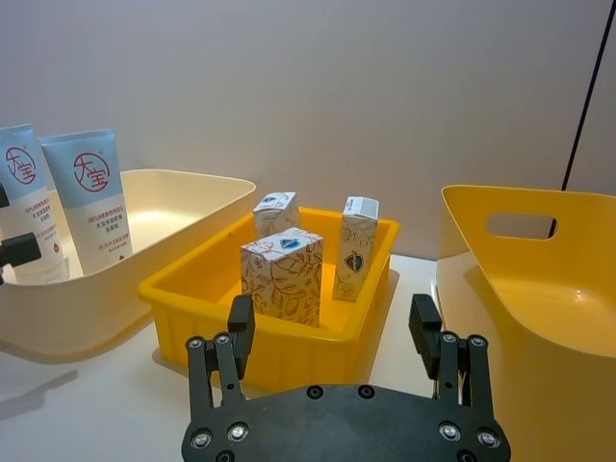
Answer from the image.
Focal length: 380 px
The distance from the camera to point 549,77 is 40.0 centimeters.
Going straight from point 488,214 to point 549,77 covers 15.7 centimeters.
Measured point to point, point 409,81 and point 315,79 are 11.9 centimeters apart.
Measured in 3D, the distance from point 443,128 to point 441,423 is 40.6 centimeters.
